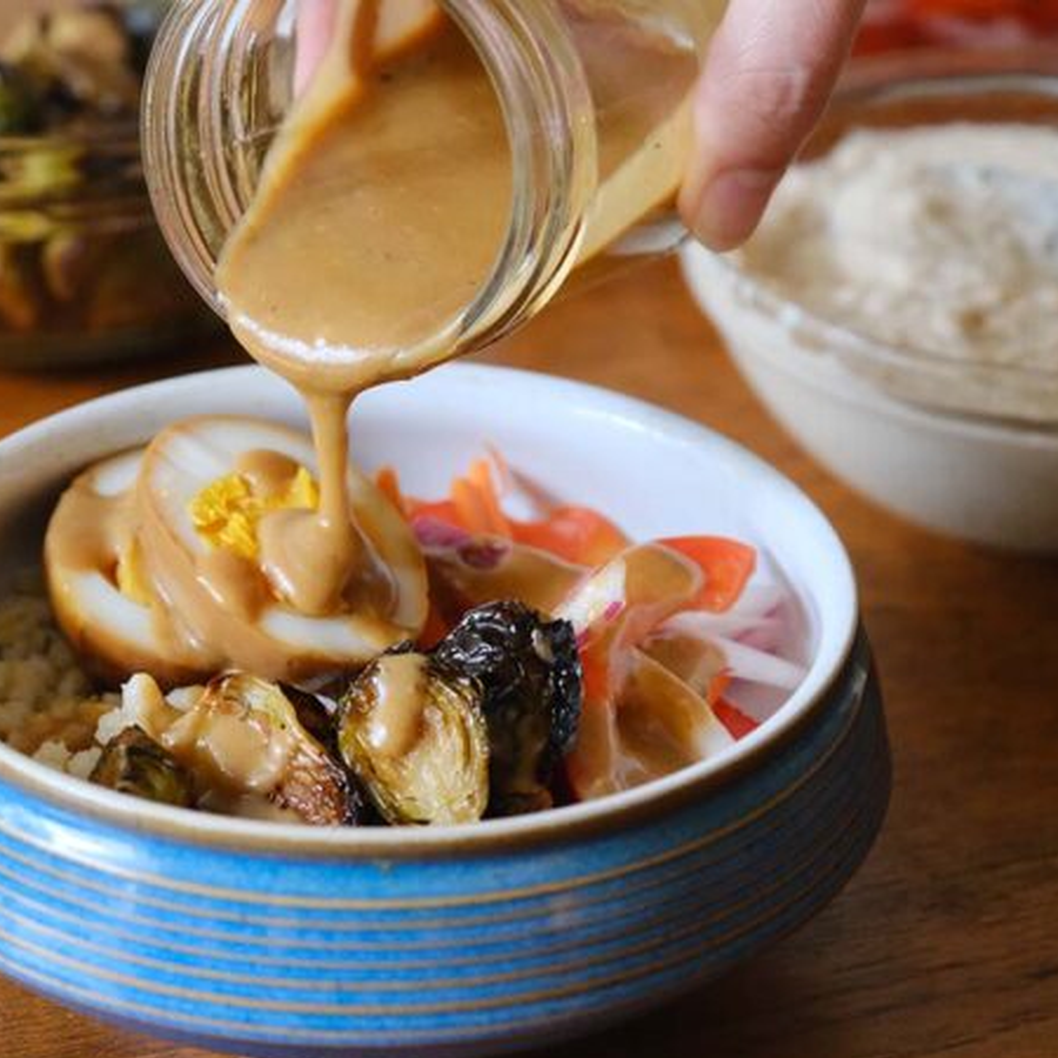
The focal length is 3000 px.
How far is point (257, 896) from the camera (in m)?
0.464
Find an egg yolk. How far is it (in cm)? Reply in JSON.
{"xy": [245, 511], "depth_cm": 56.2}
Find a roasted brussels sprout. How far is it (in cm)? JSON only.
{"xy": [518, 697], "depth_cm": 50.2}
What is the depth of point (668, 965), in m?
0.480
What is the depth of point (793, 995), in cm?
53.7
